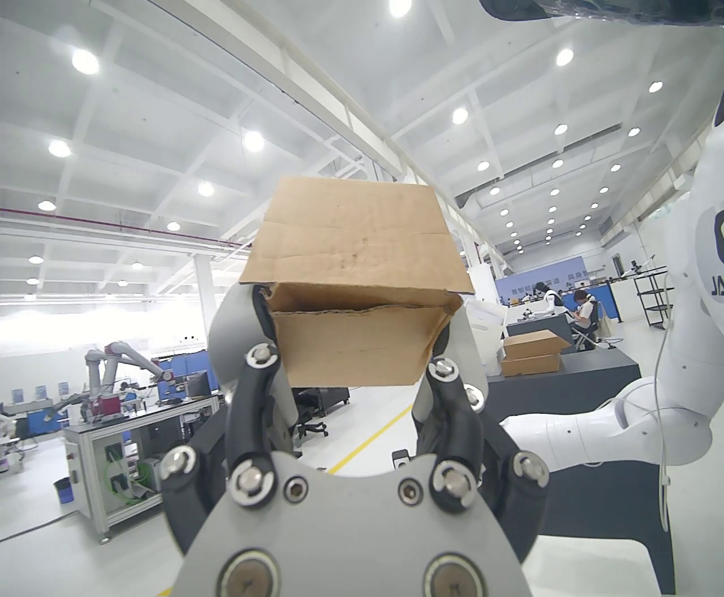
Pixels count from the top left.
Is point (x=109, y=298) more remote from the camera than point (x=622, y=515)? Yes.
What's the distance from my viewpoint to point (x=417, y=284) in millimeters? A rough figure will do. Tell me briefly. Point (x=417, y=284) sits 96 mm from the camera.
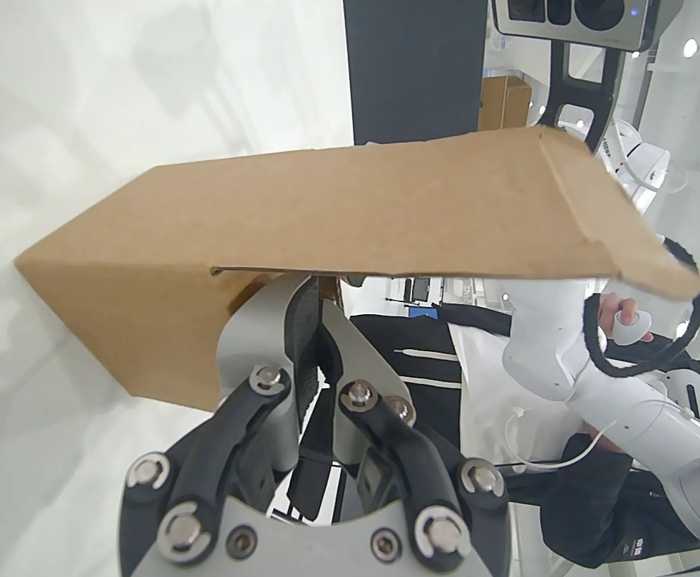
Is point (x=7, y=493) more remote from the camera than point (x=534, y=77)? No.
What's the distance from my viewpoint to point (x=257, y=264) in millimeters? A rough figure will do. Tell me briefly. Point (x=257, y=264) sits 87 mm from the camera.
